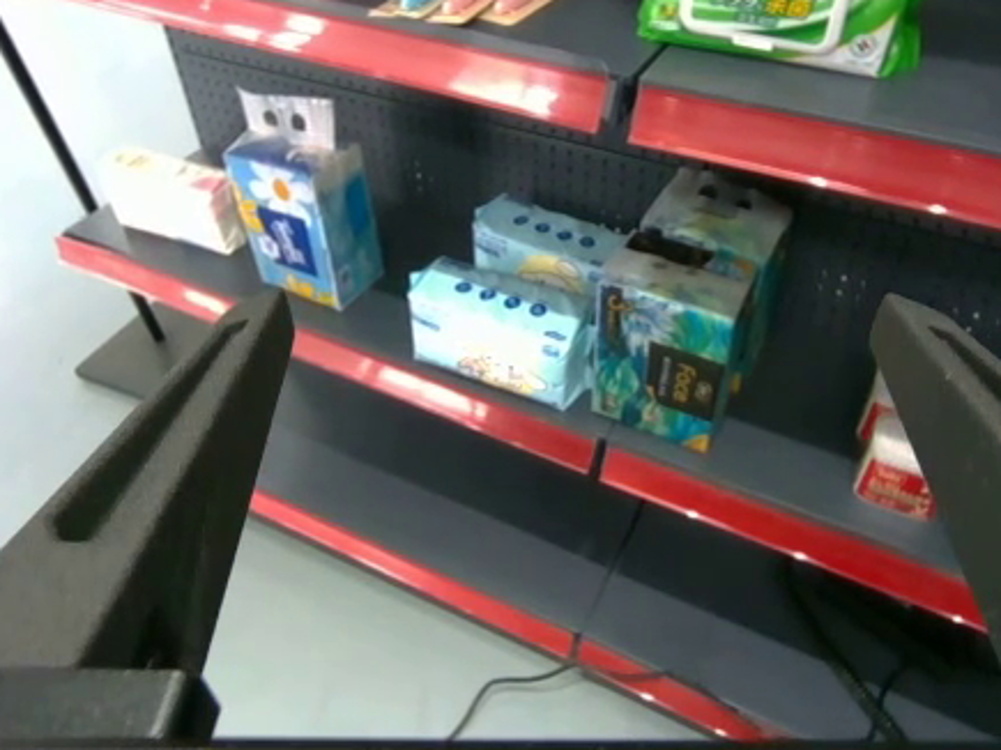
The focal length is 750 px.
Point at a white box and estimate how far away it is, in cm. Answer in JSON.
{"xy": [166, 192], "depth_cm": 98.2}
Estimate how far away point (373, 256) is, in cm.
95.4
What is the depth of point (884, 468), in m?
0.717
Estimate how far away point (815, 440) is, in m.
0.807
